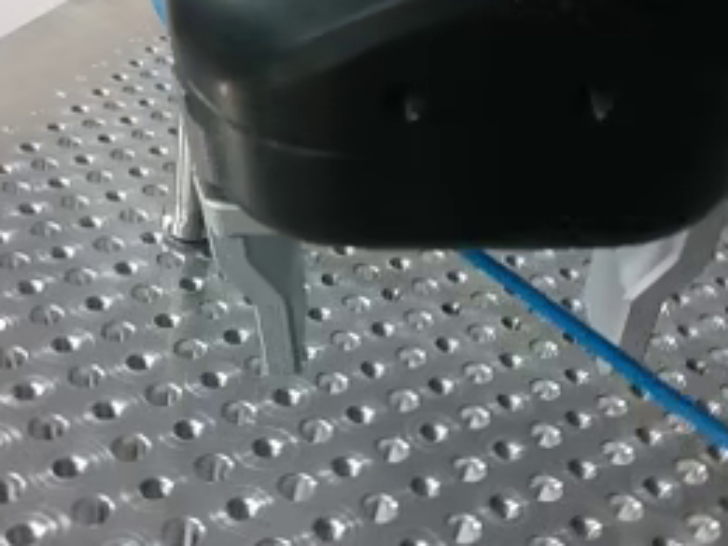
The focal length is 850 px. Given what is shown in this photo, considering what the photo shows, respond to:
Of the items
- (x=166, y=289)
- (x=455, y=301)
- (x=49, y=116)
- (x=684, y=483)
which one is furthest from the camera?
(x=49, y=116)

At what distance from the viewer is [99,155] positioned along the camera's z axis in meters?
0.319

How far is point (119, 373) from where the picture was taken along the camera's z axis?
0.222 metres

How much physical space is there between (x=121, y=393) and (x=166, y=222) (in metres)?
0.083

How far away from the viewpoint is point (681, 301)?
0.303 meters

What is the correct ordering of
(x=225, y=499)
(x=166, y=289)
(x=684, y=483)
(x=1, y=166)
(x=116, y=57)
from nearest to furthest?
1. (x=225, y=499)
2. (x=684, y=483)
3. (x=166, y=289)
4. (x=1, y=166)
5. (x=116, y=57)

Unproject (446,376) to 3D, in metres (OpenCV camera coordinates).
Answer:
(0.024, 0.030, 0.243)

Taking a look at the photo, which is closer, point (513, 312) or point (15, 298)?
point (15, 298)

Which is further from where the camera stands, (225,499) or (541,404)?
(541,404)

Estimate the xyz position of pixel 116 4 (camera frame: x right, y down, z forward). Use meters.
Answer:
(-0.132, -0.143, 0.465)

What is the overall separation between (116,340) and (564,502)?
0.126 meters

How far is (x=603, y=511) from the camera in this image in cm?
20.9

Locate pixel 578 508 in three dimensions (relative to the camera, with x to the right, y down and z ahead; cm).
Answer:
(5.3, 5.8, 20.8)

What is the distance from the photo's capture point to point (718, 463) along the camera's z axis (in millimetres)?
231

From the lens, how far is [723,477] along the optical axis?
0.227m

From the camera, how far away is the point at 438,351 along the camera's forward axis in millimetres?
253

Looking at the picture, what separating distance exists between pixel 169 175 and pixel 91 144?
0.114 feet

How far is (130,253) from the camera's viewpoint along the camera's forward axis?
0.269 m

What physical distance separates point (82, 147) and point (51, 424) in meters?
0.148

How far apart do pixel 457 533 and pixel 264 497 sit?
46 mm

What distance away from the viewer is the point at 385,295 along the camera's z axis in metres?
0.276

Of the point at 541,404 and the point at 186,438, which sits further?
the point at 541,404
